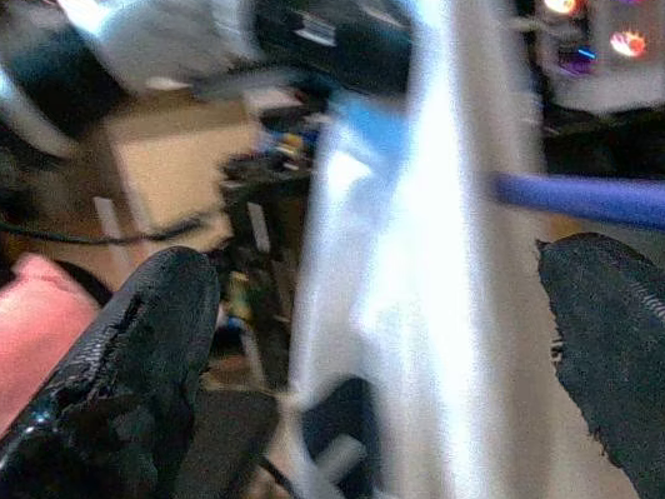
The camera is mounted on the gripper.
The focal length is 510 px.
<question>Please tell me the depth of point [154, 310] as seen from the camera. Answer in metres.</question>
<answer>0.075 m</answer>
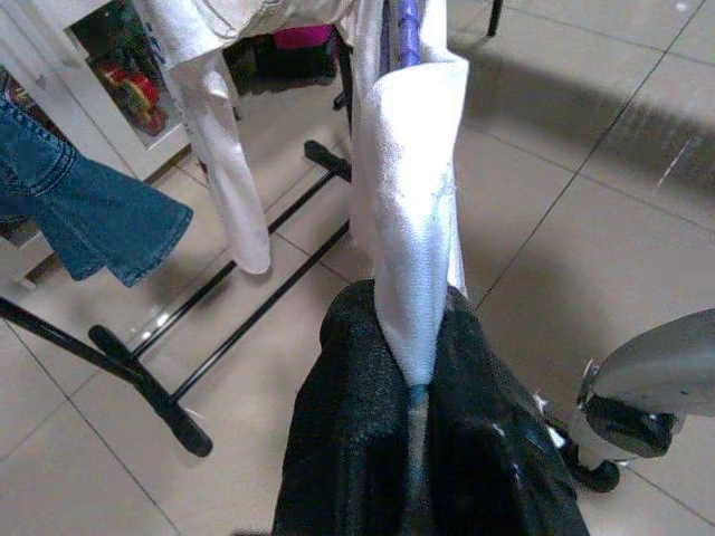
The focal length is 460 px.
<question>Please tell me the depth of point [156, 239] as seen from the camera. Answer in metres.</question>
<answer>0.455 m</answer>
